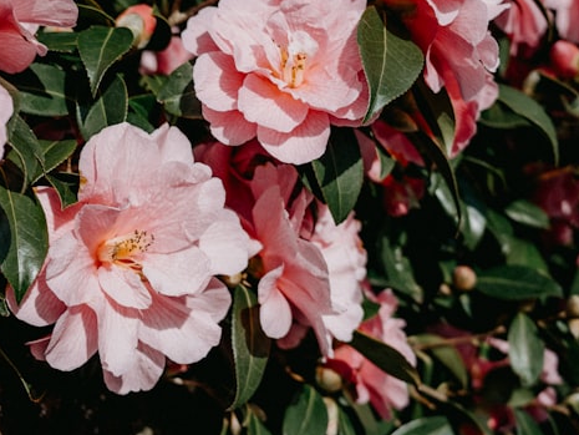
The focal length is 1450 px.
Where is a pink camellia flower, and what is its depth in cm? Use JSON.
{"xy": [135, 261], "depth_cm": 65.1}
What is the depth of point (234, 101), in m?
0.671
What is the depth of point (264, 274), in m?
0.707
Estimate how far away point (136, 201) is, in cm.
64.5
